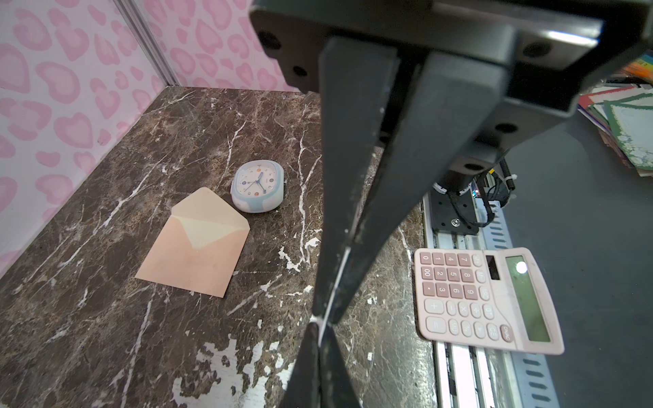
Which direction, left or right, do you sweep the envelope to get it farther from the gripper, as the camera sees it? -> left
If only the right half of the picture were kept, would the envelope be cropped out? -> yes
